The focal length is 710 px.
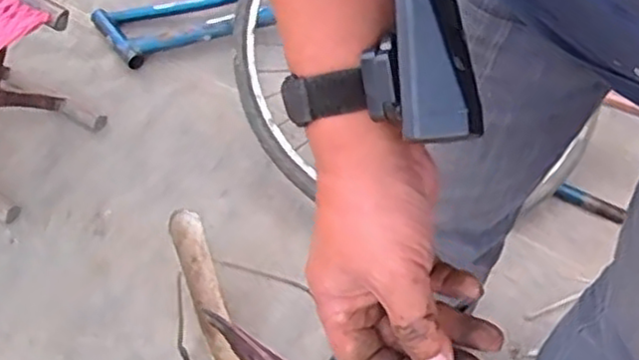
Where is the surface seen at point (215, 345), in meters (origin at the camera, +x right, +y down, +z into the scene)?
(-0.152, 0.240, 1.026)

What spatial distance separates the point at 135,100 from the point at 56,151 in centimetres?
18.5

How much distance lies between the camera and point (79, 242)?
3.659 feet

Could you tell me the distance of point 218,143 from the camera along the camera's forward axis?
1261 mm

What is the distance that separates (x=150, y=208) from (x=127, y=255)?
0.281 feet

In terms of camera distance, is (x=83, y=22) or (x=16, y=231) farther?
(x=83, y=22)

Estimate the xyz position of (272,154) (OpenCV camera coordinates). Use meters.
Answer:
(-0.075, -0.041, 1.109)

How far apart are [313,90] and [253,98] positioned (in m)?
0.81

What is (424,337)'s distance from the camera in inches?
13.71

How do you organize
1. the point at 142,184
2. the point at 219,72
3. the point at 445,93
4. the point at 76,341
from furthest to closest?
the point at 219,72 → the point at 142,184 → the point at 76,341 → the point at 445,93

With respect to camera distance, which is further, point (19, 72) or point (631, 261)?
point (19, 72)

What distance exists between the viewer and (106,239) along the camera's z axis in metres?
1.12

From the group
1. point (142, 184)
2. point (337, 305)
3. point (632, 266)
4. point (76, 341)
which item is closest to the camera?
point (337, 305)

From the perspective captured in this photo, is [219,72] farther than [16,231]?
Yes

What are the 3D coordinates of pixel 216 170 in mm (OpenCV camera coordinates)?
(-180, -17, 1222)

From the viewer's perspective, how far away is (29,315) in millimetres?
1051

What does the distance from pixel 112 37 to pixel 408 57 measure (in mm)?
1125

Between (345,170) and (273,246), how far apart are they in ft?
2.72

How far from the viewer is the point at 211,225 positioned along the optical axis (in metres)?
1.15

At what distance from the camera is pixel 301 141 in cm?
111.6

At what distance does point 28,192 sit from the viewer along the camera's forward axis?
116.5cm

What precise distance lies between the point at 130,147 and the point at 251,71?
0.951ft

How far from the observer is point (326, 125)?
342mm
